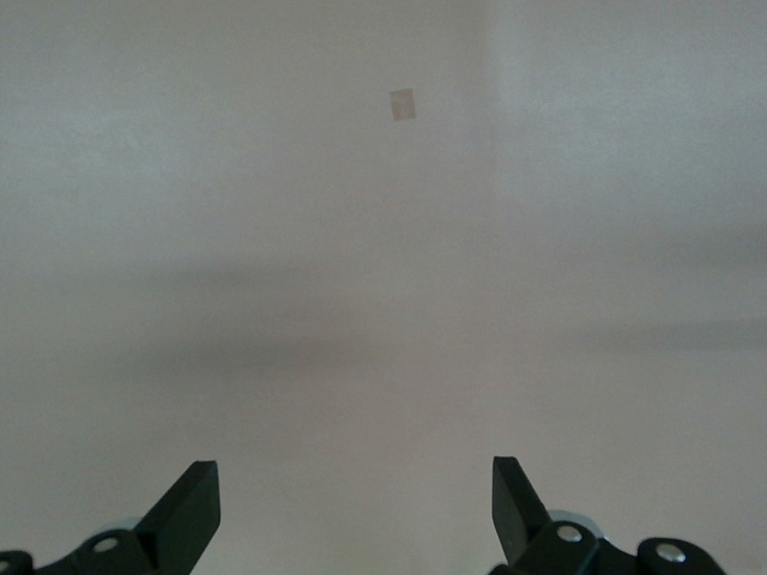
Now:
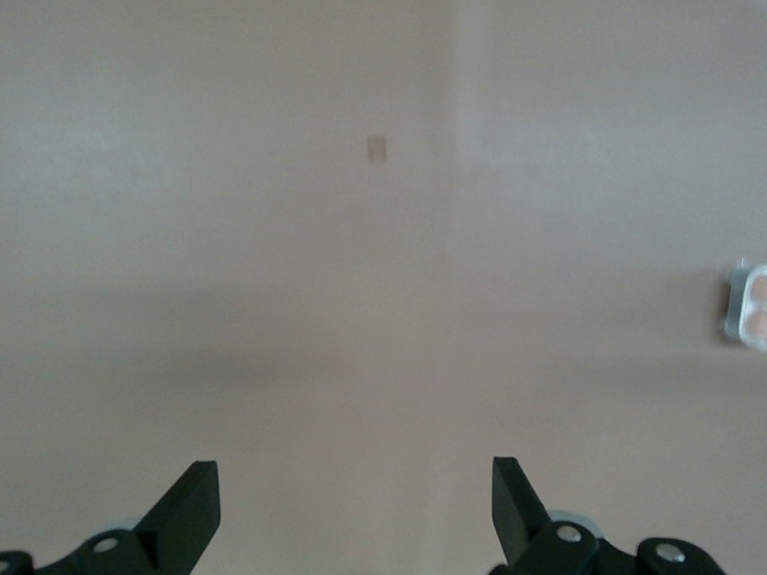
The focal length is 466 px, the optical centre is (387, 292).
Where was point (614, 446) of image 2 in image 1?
[698, 435]
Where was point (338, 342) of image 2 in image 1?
[371, 333]
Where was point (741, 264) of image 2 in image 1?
out of view
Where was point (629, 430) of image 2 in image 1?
[717, 417]
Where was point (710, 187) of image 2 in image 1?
out of view
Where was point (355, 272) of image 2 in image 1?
[386, 253]
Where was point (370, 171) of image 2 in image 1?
[397, 132]
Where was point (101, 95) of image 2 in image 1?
[80, 67]
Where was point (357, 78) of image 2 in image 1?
[374, 19]
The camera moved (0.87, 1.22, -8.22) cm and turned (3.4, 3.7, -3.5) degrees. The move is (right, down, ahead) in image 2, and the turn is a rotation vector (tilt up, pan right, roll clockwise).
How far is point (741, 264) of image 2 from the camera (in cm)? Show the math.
In image 1: out of view, so can't triangulate
Estimated depth ≈ 60.4 cm
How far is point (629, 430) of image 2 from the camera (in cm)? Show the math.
In image 1: (717, 417)
Lens distortion: small
Corrected for the turn = (717, 417) rotated by (-3.4, -3.7, 3.5) degrees = (671, 460)
Disparity in x = 671 - 629 = 42 px
Pixels from centre = 671 - 387 = 284 px
Depth = (focal length · move right - pixels from centre · move ahead) / disparity = (466 · 0.87 - 284 · (-8.22)) / 42 = (405.42 - (-2334.48)) / 42 = 2739.9 / 42 = 65.2 cm
